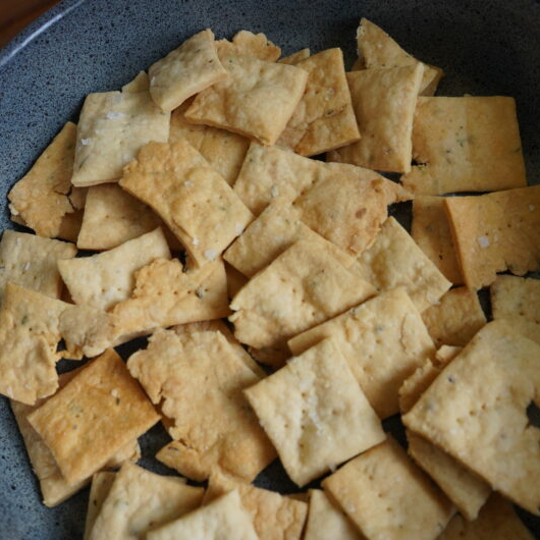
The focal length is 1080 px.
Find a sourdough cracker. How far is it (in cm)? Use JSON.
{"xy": [206, 414], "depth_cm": 34.0}
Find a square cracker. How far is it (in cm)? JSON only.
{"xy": [495, 413], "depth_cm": 32.8}
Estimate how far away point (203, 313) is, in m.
0.35
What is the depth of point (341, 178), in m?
0.36
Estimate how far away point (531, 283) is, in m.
0.35
